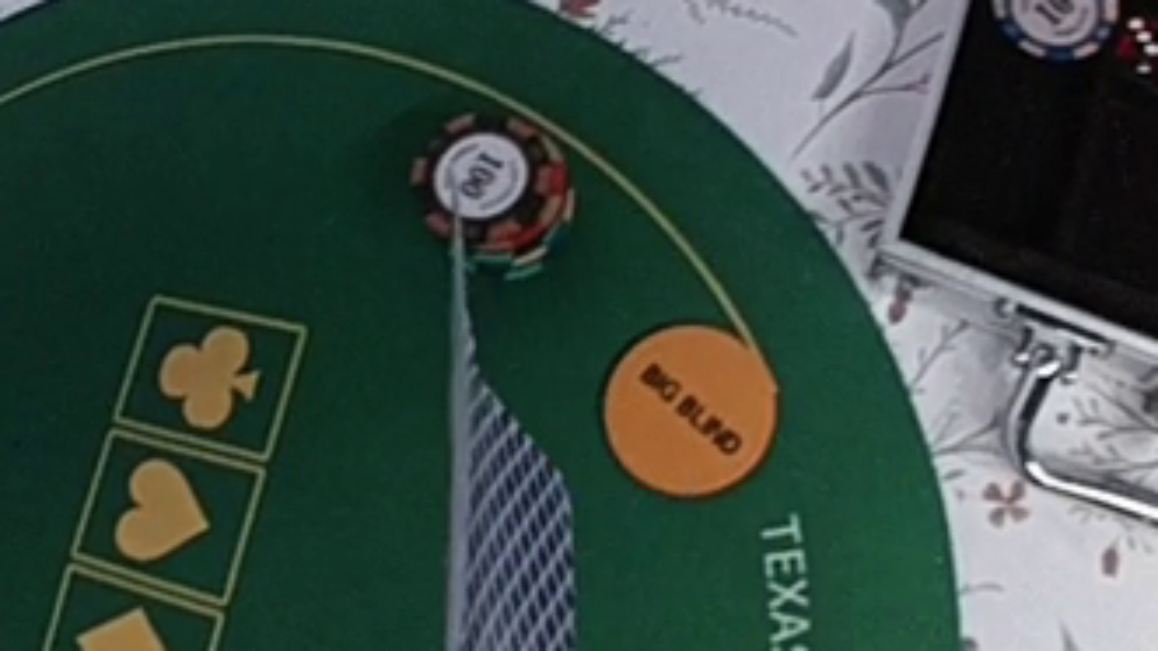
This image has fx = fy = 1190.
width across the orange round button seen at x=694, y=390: 49 mm.
